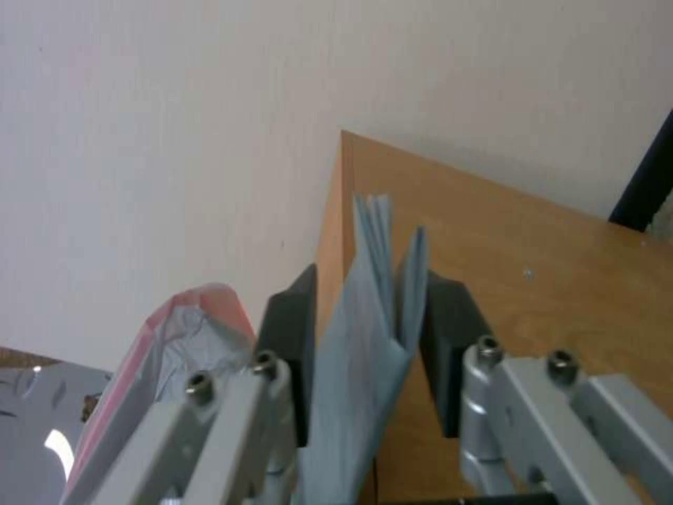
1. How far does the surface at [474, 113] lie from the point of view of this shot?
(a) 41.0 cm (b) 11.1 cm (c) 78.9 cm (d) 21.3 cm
(a)
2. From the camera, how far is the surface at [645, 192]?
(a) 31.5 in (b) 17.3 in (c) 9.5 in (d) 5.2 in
(b)
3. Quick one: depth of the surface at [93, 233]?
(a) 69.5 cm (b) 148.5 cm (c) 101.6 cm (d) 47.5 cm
(d)
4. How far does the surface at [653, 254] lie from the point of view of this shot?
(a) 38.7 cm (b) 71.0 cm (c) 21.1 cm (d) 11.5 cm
(a)
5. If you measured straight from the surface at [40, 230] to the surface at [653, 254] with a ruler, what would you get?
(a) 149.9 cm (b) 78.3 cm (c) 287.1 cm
(b)
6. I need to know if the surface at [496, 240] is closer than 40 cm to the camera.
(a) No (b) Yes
(b)
